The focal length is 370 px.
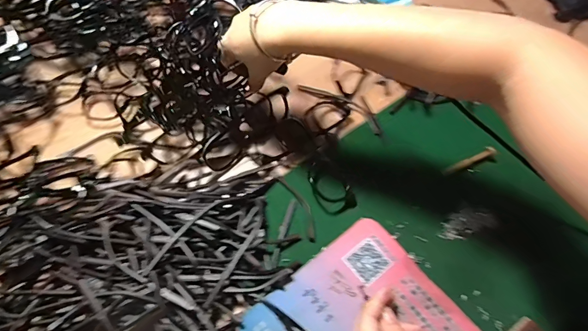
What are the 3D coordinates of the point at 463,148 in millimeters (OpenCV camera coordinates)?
(236, -23, 518)

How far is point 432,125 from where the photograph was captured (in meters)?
0.516

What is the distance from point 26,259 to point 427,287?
429 mm

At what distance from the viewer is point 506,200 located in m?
0.447

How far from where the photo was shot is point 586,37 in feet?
1.996

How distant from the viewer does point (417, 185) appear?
459mm

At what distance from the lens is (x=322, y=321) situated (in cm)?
38.1

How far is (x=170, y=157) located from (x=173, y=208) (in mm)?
92

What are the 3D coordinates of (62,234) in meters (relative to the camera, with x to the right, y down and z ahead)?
(-0.232, 0.069, 0.368)

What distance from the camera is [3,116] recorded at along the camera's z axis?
46.5 centimetres

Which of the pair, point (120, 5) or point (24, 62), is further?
point (120, 5)

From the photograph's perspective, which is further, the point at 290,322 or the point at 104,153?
the point at 104,153

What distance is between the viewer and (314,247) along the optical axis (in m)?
0.418

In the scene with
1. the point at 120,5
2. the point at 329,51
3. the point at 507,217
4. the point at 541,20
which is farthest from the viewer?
the point at 541,20

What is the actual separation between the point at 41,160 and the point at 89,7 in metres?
0.228

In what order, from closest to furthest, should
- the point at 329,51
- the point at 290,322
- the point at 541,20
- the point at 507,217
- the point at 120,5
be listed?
the point at 329,51, the point at 290,322, the point at 507,217, the point at 120,5, the point at 541,20

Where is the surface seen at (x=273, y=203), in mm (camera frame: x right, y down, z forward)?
(-24, 45, 439)

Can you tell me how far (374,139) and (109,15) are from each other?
403 mm

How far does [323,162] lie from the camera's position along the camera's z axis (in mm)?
460

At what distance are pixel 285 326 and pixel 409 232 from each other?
174mm

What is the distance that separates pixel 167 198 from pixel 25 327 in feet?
0.590

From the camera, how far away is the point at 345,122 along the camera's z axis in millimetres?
496

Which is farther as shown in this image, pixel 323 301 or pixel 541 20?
pixel 541 20
